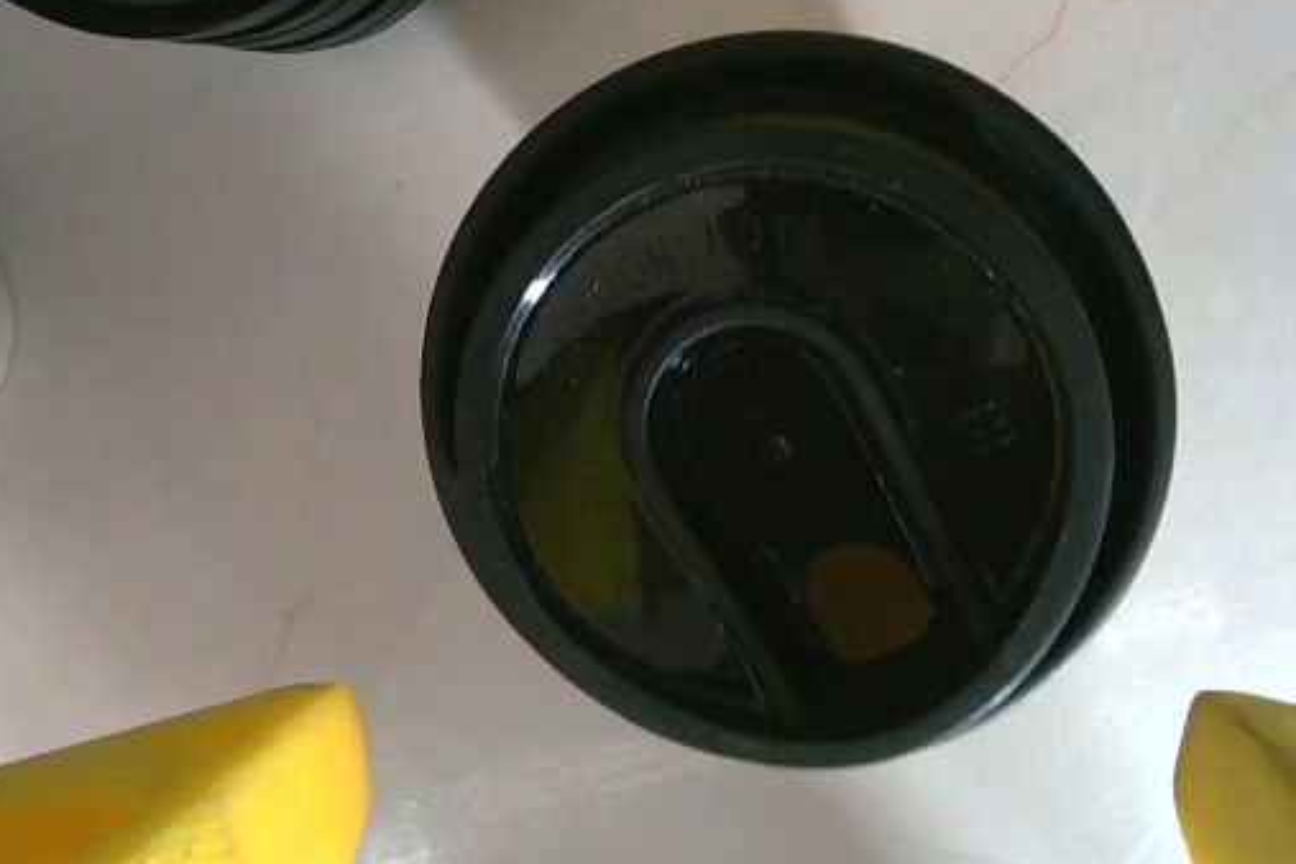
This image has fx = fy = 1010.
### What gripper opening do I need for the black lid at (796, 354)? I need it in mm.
About 86 mm

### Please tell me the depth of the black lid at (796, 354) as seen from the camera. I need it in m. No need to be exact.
About 0.11 m

